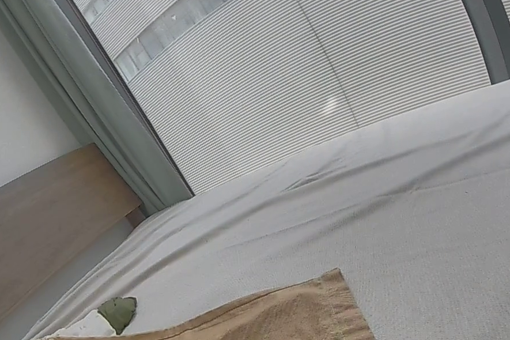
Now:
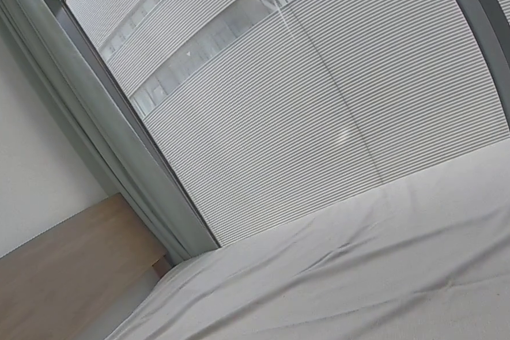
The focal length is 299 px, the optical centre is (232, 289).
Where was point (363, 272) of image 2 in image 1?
[328, 190]
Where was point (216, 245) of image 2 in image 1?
[191, 195]
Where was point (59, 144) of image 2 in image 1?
[33, 94]
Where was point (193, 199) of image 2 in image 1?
[169, 148]
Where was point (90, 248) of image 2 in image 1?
[62, 196]
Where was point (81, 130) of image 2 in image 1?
[56, 79]
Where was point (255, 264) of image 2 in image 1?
[226, 202]
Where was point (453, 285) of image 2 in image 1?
[419, 188]
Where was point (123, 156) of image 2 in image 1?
[97, 104]
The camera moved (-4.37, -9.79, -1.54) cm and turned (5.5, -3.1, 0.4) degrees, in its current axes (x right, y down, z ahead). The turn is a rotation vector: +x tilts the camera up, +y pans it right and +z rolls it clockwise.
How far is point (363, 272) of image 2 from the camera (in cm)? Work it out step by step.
Match in image 1: (328, 190)
Lens distortion: too large to triangulate
Depth ≈ 52.9 cm
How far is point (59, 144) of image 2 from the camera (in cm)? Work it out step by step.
Match in image 1: (33, 94)
Lens distortion: too large to triangulate
Depth ≈ 124.4 cm
